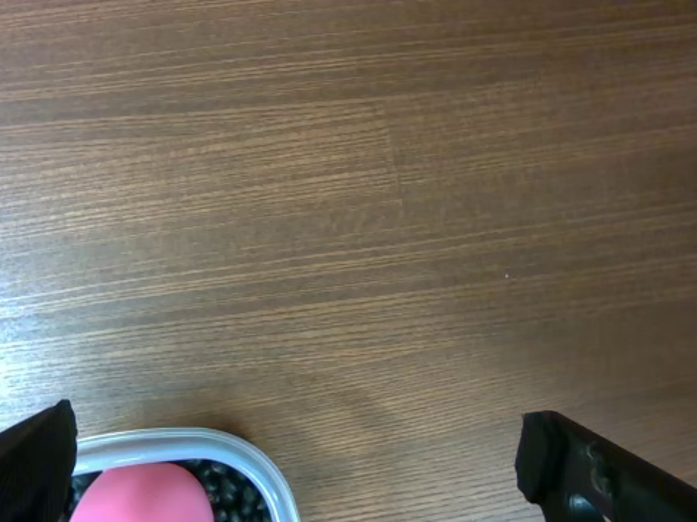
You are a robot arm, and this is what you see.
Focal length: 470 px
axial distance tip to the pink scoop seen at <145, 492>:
0.07 meters
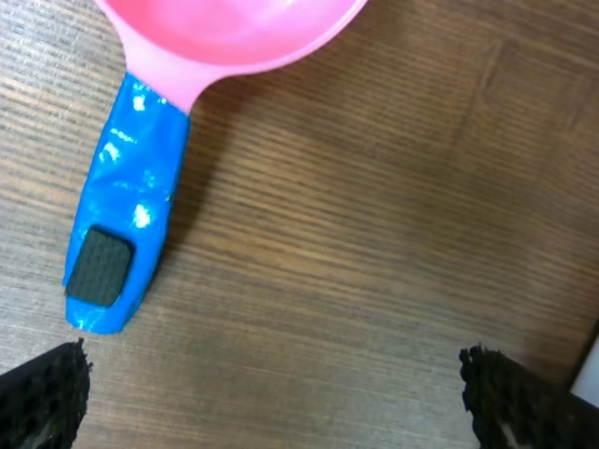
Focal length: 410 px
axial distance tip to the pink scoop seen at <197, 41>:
0.05 meters
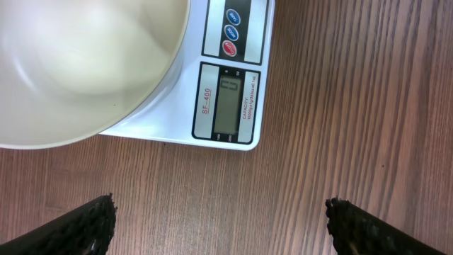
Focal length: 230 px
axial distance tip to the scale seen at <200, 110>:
0.12 meters
